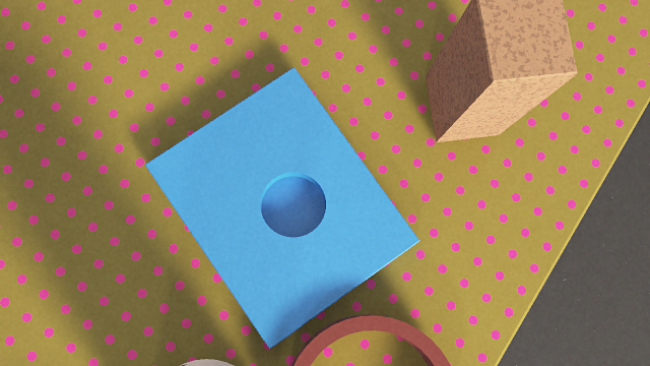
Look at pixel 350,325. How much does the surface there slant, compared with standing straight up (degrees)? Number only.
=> 89
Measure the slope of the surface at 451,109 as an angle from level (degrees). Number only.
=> 90
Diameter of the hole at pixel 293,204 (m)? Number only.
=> 0.036
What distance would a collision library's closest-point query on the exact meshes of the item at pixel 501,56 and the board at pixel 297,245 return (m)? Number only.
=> 0.045
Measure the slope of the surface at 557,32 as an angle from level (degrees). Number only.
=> 0
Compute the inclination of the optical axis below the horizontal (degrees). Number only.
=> 80
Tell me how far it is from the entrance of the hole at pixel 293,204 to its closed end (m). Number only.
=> 0.012
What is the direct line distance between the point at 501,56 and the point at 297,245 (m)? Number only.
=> 0.148
